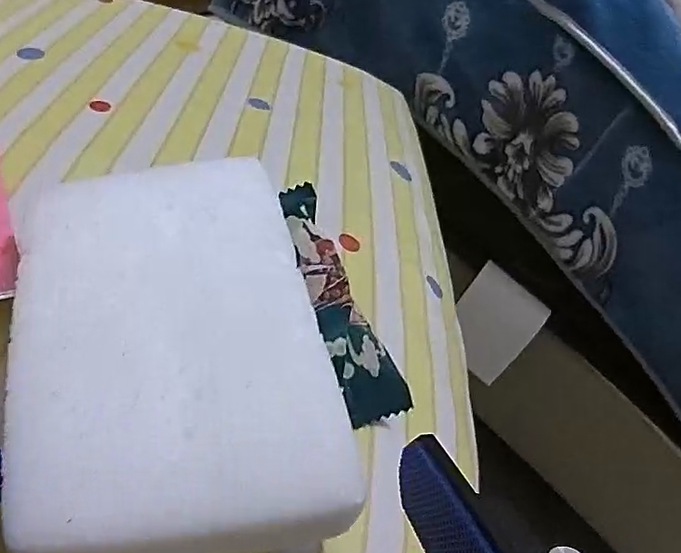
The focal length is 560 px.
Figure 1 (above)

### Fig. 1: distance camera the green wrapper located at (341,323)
160 millimetres

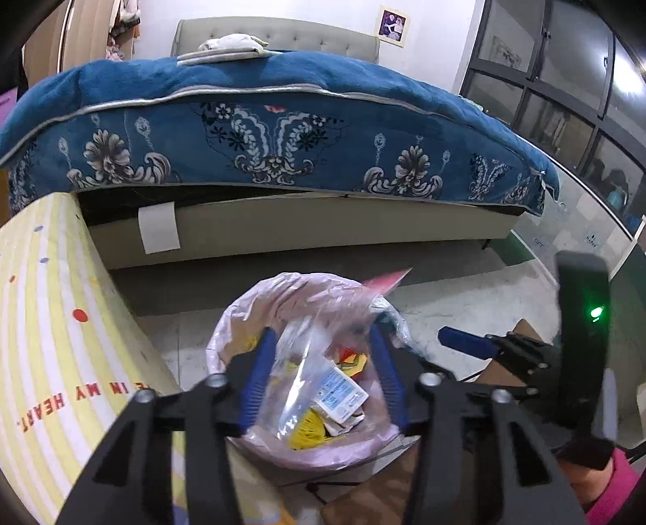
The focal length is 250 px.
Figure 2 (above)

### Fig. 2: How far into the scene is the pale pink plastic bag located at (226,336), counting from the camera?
283 millimetres

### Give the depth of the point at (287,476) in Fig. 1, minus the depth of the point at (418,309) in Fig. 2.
-643 millimetres

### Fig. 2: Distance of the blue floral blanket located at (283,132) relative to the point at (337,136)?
95 millimetres

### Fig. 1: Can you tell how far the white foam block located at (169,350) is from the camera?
108 millimetres

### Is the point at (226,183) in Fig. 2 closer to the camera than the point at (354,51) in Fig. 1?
Yes

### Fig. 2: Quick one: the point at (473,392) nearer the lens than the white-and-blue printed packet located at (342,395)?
Yes

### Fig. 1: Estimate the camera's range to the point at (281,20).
499 millimetres

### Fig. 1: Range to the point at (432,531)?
99 millimetres

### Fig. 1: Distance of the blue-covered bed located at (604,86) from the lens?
373 millimetres

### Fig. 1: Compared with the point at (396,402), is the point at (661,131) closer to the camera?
No

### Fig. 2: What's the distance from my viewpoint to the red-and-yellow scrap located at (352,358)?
402 millimetres

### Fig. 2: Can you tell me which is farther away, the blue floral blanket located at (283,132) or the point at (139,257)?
The point at (139,257)

